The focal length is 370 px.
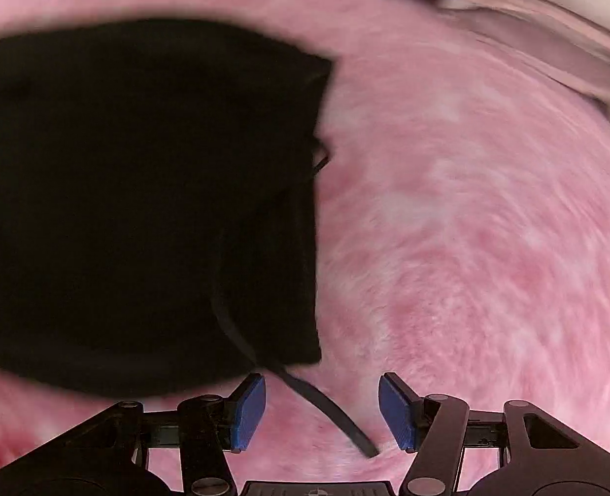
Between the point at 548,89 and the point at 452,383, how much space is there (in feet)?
2.196

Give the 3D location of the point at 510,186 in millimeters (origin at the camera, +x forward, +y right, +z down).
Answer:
(365, 228, -75)

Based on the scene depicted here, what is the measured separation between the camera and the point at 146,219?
0.213 m

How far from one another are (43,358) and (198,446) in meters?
0.153

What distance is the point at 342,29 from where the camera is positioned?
1.604 feet

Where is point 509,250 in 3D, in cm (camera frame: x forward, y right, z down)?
(30.5, 18.9, -0.2)

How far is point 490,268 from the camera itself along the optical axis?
0.286 meters

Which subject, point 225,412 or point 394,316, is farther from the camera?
point 394,316

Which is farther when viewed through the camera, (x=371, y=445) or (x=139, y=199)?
(x=139, y=199)

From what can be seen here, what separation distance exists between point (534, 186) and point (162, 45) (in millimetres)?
457

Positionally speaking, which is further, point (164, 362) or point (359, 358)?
point (359, 358)

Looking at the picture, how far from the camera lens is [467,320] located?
251 mm

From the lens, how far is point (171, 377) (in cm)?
17.5

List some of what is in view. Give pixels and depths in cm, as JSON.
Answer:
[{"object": "drawstring", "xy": [318, 403], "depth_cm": 19.5}]

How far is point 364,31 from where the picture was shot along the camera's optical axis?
50.4 cm

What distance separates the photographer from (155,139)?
0.251 metres

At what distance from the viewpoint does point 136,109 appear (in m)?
0.273
